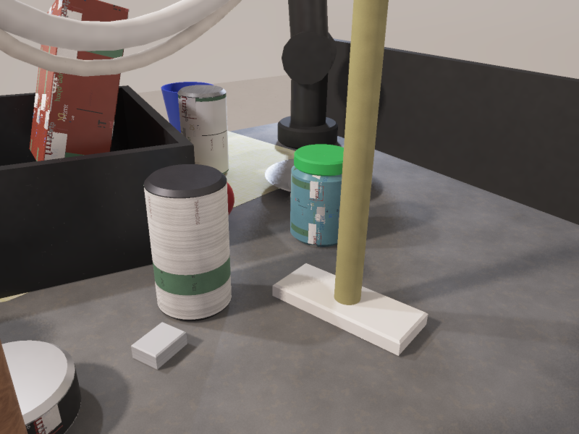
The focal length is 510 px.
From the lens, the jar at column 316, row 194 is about 20.8 in away.
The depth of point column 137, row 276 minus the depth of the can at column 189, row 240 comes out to 3.9 in.
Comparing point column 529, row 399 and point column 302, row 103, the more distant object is point column 302, row 103.
